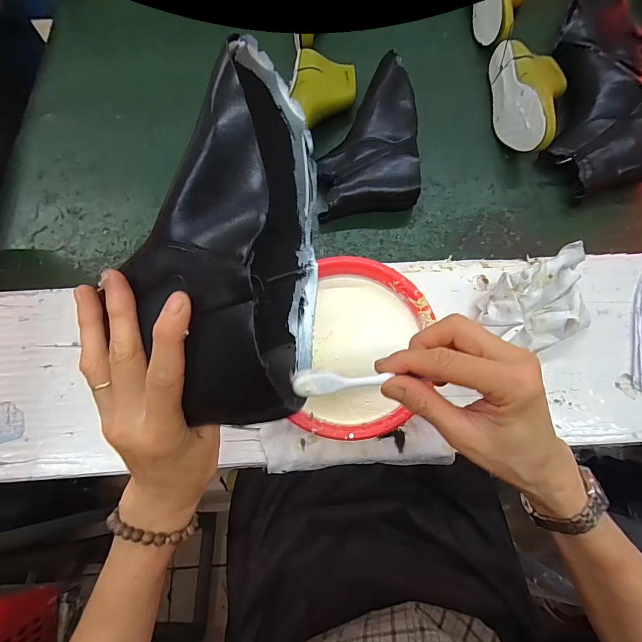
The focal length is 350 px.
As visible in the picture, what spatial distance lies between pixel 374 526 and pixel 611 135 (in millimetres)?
674

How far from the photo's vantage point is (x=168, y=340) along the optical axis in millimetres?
192

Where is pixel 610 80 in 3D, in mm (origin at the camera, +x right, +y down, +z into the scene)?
(466, -387, 569)

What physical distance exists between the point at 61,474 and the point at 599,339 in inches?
26.05

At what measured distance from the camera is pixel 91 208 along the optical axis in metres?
0.57

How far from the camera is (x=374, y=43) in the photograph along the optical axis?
2.165 ft

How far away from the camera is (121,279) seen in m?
0.22

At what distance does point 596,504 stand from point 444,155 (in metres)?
0.52

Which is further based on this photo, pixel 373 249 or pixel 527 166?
pixel 527 166

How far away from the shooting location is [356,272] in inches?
15.77

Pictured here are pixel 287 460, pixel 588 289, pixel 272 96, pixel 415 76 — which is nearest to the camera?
pixel 272 96

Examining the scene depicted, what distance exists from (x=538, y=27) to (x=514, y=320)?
2.271 ft

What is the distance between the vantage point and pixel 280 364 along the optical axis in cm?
23.2

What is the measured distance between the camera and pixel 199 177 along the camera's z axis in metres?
0.20

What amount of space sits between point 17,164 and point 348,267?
62.6cm

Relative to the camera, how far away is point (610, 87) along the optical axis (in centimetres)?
56.6

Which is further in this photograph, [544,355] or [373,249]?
[373,249]

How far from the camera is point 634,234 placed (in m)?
0.53

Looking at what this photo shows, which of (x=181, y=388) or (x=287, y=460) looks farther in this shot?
(x=287, y=460)

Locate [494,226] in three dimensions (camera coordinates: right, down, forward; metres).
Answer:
(0.263, -0.143, 0.535)

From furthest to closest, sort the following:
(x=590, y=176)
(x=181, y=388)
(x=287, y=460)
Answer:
1. (x=590, y=176)
2. (x=287, y=460)
3. (x=181, y=388)

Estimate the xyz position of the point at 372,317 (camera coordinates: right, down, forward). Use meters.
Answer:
(0.058, -0.005, 0.404)

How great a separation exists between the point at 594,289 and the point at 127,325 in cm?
54.5
